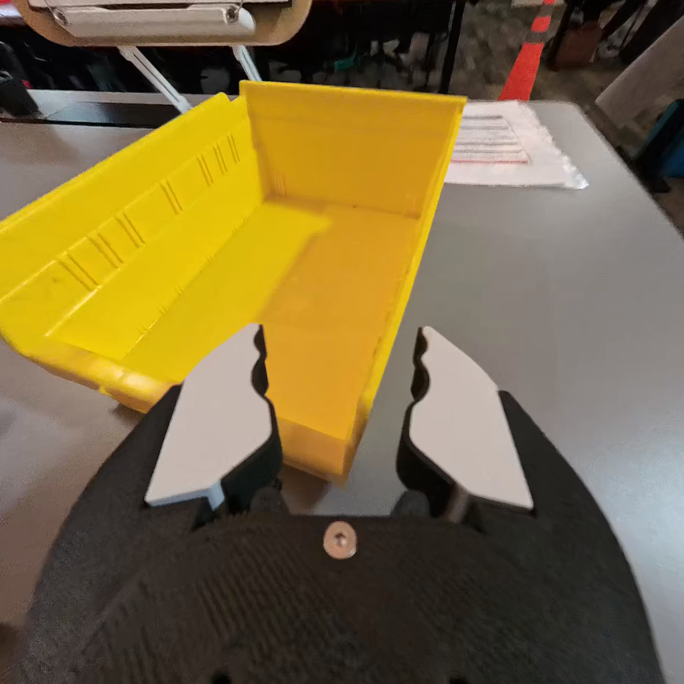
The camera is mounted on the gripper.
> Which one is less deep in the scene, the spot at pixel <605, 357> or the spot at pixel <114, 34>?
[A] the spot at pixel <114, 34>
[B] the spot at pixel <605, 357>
[B] the spot at pixel <605, 357>
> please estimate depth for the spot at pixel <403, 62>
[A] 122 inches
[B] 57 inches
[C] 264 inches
[A] 122 inches
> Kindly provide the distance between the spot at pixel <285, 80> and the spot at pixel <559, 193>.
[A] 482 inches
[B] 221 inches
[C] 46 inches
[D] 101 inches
[D] 101 inches
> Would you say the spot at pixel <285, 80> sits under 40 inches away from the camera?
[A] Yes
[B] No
[B] No
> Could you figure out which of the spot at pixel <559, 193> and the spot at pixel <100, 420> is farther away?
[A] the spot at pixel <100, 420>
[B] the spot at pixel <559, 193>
[B] the spot at pixel <559, 193>
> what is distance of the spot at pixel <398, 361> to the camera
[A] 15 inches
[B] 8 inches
[B] 8 inches
